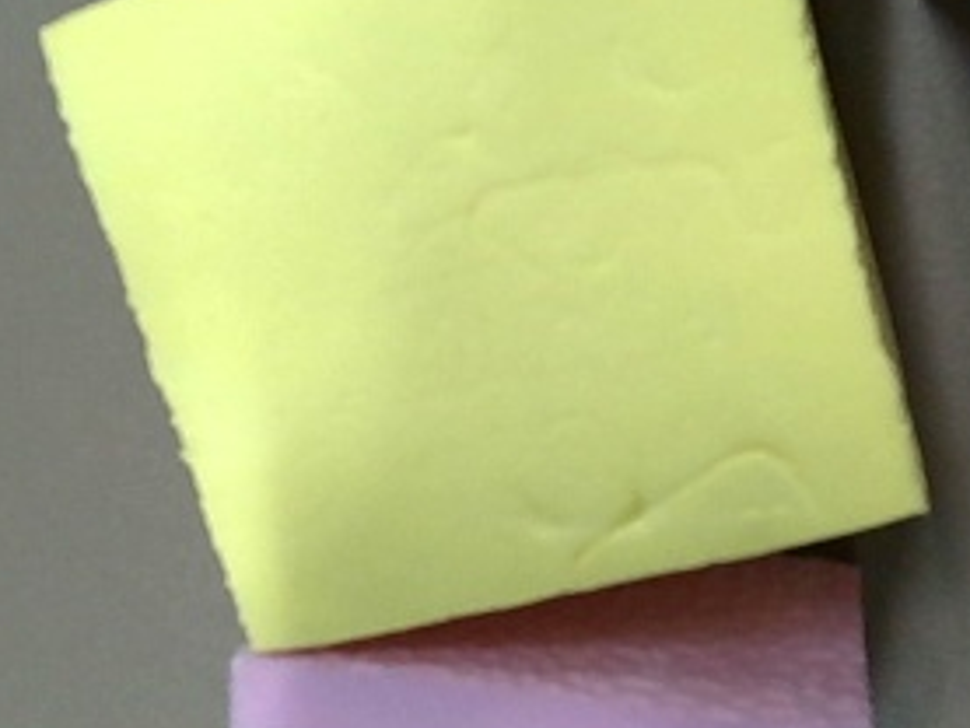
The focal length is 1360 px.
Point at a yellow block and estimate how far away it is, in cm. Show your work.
Position in the image: (470, 190)
Opposite edges: (146, 332), (836, 148)
Size in pixels = sqrt((836 - 146)^2 + (332 - 148)^2) = 714 px
Physical size: about 6.0 cm
Distance from the camera = focal length * physical size / size in pixels = 1360 * 6.0 / 714 = 11.4 cm
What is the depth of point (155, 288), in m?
0.114
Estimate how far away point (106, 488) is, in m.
0.184
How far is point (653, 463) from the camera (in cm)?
11.2
